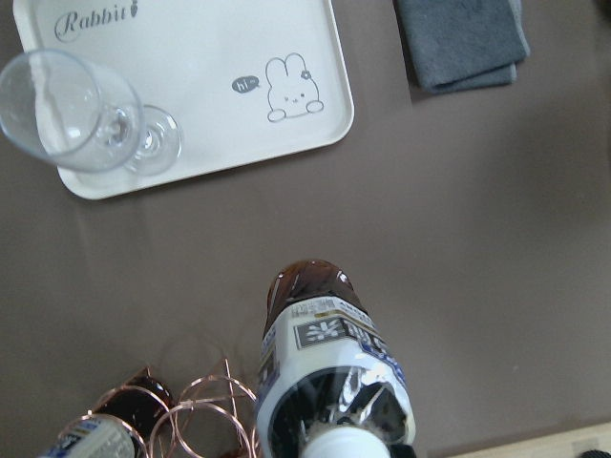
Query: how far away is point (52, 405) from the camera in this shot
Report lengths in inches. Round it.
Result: roughly 19 in
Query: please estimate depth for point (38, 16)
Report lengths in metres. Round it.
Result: roughly 0.43 m
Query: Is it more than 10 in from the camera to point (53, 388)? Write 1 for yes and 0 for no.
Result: 1
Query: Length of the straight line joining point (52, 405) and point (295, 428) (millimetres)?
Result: roughly 434 mm
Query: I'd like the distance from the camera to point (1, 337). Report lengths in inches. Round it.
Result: roughly 18 in
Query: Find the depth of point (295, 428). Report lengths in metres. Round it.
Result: roughly 0.15 m
